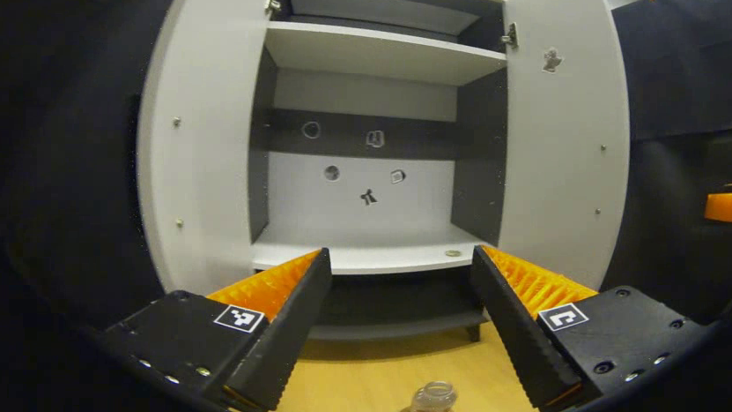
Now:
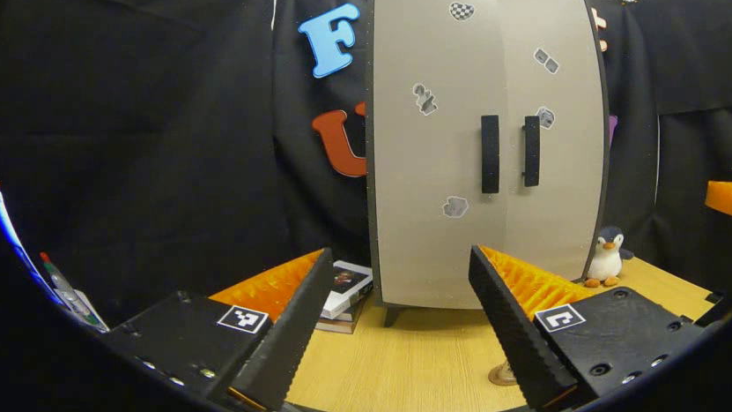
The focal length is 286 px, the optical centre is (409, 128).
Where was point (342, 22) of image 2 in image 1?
hidden
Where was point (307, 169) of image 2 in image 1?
hidden
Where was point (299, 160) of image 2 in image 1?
hidden
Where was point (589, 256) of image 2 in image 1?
hidden
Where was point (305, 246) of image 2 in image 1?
hidden
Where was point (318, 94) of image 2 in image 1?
hidden
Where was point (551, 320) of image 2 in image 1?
on the gripper
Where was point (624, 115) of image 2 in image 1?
hidden
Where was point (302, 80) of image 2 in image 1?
hidden
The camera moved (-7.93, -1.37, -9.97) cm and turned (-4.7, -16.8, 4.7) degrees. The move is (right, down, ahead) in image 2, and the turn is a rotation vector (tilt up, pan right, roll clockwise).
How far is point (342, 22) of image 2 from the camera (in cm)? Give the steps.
Same point in image 1: hidden, so can't triangulate
Depth by eye ≈ 105.7 cm
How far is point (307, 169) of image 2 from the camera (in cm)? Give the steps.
Same point in image 1: hidden, so can't triangulate
Depth by eye ≈ 109.3 cm
